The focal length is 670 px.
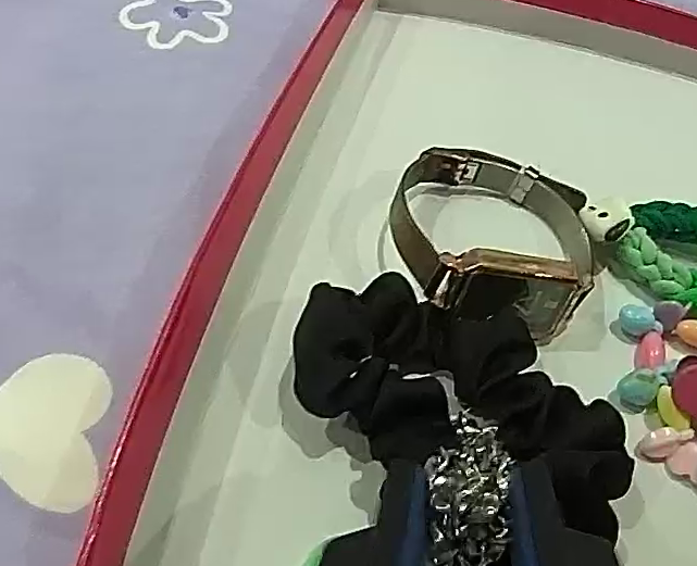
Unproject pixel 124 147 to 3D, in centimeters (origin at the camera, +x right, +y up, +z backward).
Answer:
(-6.9, 4.1, -19.5)

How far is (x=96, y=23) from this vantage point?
0.22 metres

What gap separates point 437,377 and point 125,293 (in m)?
0.08

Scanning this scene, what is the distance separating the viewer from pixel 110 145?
0.638 ft

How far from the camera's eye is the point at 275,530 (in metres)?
0.14

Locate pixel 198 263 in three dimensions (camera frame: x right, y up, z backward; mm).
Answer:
(-35, 5, -153)

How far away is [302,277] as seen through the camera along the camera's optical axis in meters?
0.18

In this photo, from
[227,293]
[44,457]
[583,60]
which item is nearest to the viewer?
[44,457]

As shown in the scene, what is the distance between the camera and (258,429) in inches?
6.13

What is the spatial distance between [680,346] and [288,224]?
11.5 centimetres

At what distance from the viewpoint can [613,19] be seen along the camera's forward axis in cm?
24.1

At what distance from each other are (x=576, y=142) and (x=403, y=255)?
8.8 centimetres

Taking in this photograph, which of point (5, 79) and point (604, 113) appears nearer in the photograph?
point (5, 79)

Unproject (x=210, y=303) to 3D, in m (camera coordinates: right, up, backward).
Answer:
(-0.033, -0.005, -0.160)

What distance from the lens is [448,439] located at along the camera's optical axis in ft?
0.45

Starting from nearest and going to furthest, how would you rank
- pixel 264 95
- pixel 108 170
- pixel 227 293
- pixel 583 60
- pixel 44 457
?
pixel 44 457
pixel 227 293
pixel 108 170
pixel 264 95
pixel 583 60

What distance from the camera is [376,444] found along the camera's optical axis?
0.14 meters

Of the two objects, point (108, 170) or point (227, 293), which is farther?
point (108, 170)

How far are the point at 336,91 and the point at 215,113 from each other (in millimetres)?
43

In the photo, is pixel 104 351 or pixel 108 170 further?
pixel 108 170

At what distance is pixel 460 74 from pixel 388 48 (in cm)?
2.9

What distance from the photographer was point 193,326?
0.15m

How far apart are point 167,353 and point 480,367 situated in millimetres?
70
